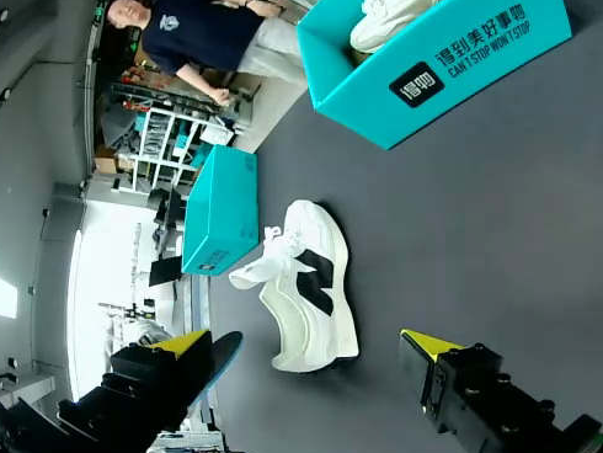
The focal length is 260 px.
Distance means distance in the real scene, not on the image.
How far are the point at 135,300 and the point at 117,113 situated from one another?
2.850 meters

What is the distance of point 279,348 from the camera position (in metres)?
0.521

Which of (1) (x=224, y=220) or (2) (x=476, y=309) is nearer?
(2) (x=476, y=309)

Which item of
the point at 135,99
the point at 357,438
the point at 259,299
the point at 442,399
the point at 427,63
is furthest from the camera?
the point at 135,99

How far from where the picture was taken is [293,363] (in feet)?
1.021

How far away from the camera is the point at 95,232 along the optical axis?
3.640 m

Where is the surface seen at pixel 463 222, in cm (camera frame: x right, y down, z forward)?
(18.7, -0.7, 25.8)

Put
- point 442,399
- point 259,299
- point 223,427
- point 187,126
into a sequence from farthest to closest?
point 187,126, point 223,427, point 259,299, point 442,399

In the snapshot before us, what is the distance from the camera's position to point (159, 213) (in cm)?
364.2

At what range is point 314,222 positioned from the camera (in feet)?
1.381

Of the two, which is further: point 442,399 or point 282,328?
point 282,328

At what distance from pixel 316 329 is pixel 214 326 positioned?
72.4cm

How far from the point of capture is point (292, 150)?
611mm

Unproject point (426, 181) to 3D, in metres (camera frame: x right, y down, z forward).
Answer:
(0.163, -0.061, 0.308)

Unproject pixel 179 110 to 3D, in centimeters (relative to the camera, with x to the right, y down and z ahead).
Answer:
(-162.6, -156.3, 292.4)

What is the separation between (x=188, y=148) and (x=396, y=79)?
13.531 feet

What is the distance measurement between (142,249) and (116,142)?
1927 mm

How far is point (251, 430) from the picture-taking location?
22.96 inches

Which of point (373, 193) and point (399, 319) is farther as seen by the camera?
point (373, 193)

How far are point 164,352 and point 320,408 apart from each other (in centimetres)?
43.1

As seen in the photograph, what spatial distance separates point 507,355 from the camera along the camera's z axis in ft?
0.589

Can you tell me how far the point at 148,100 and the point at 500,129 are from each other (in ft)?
11.882

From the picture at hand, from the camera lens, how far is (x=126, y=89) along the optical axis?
2389 mm
